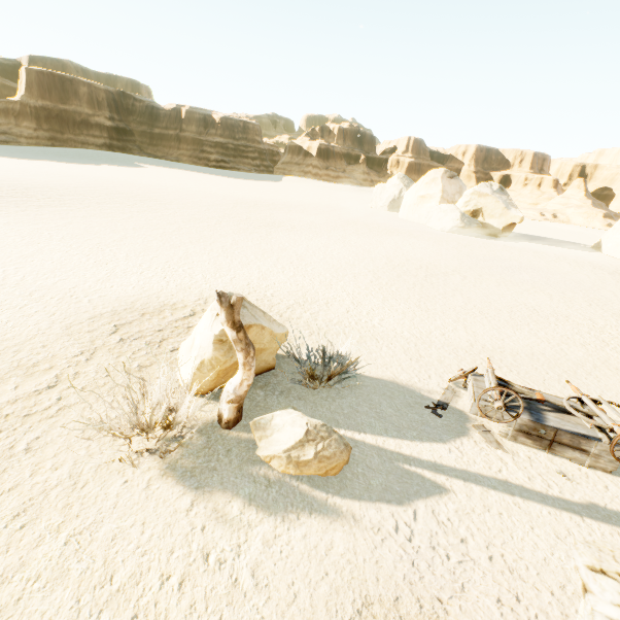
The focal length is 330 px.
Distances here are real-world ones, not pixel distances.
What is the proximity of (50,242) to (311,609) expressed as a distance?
15.5 meters

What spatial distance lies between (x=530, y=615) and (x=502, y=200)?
114 ft

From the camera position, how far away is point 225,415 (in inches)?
212

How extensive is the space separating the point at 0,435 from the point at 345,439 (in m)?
5.07

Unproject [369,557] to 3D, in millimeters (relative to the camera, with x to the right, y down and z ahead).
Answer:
(694, 2921, 3925)

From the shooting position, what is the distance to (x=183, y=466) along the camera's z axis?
4681 millimetres

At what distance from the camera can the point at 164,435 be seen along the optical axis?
16.8ft

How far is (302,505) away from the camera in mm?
4398

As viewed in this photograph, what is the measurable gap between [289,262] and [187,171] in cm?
5947

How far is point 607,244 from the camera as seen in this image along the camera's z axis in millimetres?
31562

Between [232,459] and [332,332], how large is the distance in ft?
16.0

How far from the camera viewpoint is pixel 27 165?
39.1 metres

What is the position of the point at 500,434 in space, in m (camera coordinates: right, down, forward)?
(3.47, 2.27, 6.13)

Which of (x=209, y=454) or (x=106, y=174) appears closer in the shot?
(x=209, y=454)

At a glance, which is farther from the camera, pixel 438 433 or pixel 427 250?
pixel 427 250

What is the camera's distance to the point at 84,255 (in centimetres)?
1221

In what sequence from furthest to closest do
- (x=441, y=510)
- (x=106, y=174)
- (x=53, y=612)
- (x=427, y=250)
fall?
(x=106, y=174)
(x=427, y=250)
(x=441, y=510)
(x=53, y=612)

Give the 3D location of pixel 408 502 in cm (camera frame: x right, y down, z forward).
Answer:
(137, 269, 467)

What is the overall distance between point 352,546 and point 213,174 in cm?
7115

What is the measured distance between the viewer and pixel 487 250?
24639 mm

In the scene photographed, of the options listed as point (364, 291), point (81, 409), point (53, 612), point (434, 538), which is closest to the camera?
point (53, 612)

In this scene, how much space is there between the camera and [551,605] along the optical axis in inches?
148

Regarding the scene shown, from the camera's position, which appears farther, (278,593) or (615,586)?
(278,593)
